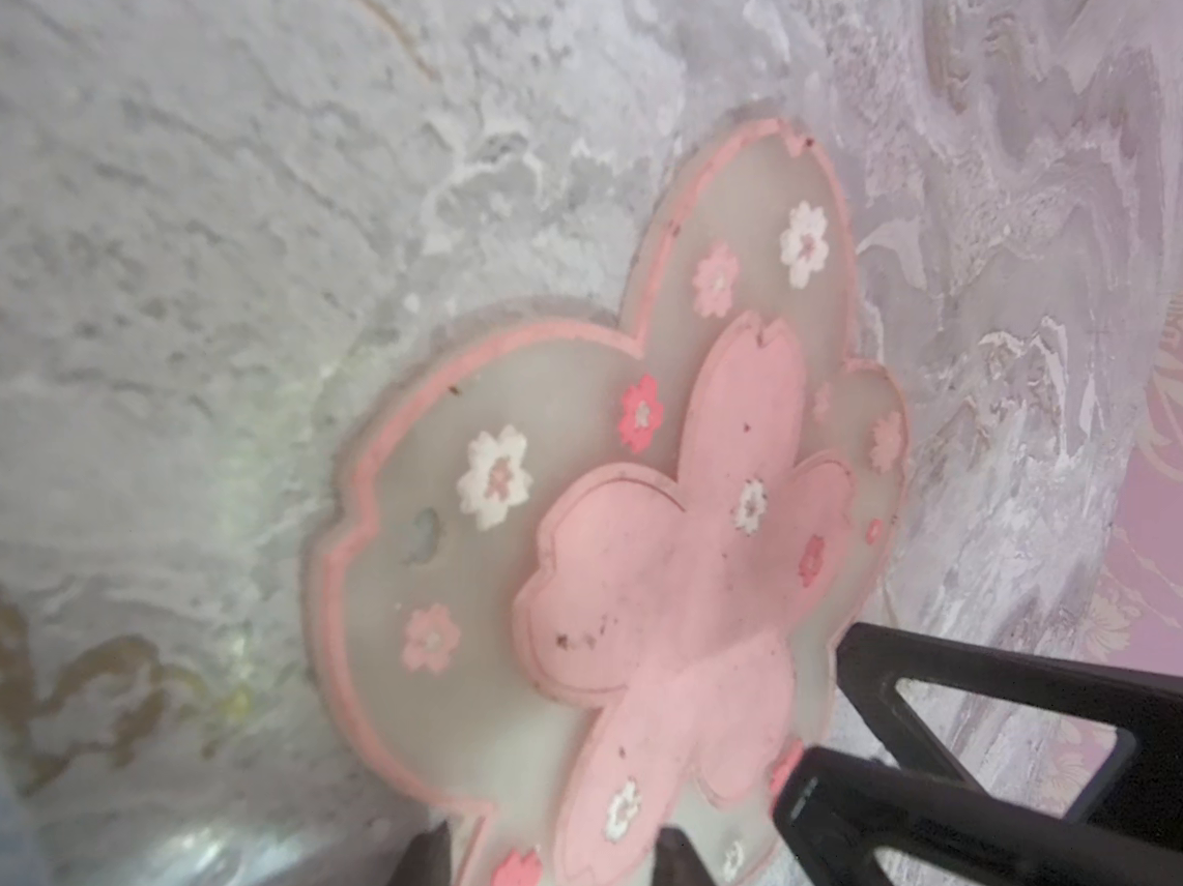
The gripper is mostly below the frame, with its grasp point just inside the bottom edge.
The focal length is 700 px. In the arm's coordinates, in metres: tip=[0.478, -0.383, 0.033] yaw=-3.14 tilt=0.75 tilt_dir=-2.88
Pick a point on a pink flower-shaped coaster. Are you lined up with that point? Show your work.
Pink flower-shaped coaster: at (599, 563)
Spot straight below the gripper: (484, 811)
Error right in the image ≈ 0.022 m
Error up in the image ≈ 0.031 m
Image right, in the arm's axes = (cos(yaw), sin(yaw)) = (cos(-3.14), sin(-3.14)) = (-1.000, -0.002)
Image up, in the arm's axes = (-sin(yaw), cos(yaw)) = (0.002, -1.000)
Move = error right × image right + error up × image up = 0.022 × (-1.000, -0.002) + 0.031 × (0.002, -1.000) = (-0.022, -0.031) m
New position = tip + move = (0.478, -0.383) + (-0.022, -0.031) = (0.456, -0.414) m
Length of the move = √((-0.022)² + (-0.031)²) = 0.038 m
Lined up (within 0.02 m)? 0.038 ≥ 0.02, so no
